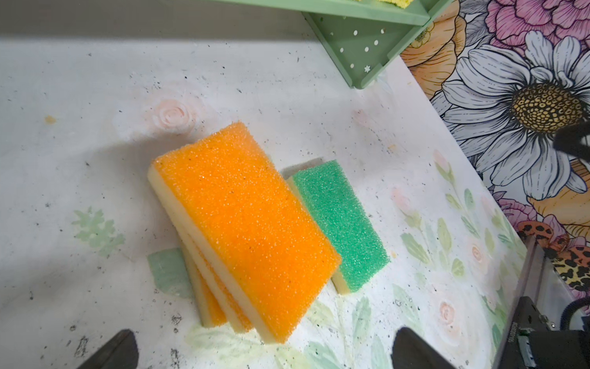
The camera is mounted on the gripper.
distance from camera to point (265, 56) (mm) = 347
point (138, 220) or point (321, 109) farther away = point (321, 109)
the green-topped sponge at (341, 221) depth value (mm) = 269
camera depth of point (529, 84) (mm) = 571
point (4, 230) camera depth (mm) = 133
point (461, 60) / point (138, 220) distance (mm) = 708
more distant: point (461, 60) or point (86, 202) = point (461, 60)
